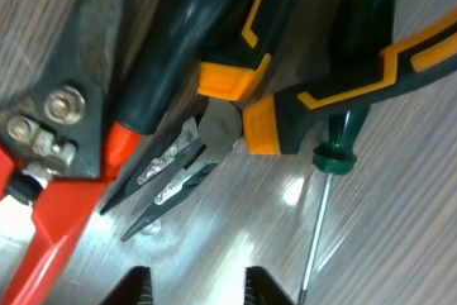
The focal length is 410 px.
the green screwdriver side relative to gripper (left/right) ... Right
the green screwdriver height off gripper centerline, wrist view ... 2.0 inches up
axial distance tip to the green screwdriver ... 2.7 inches
